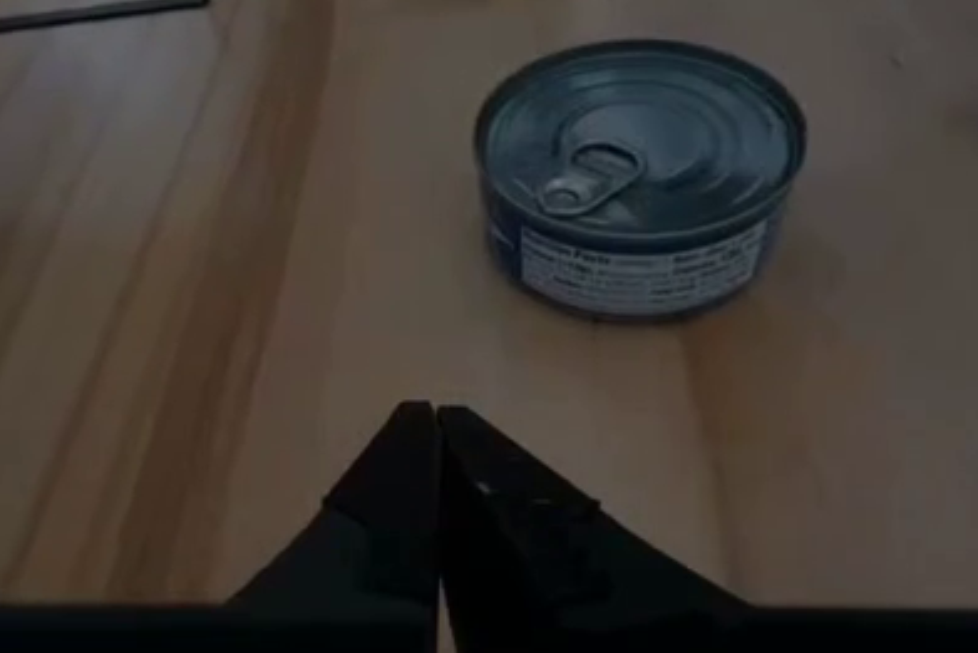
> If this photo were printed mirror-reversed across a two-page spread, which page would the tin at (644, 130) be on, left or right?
left
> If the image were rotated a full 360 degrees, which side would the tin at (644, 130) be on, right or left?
right
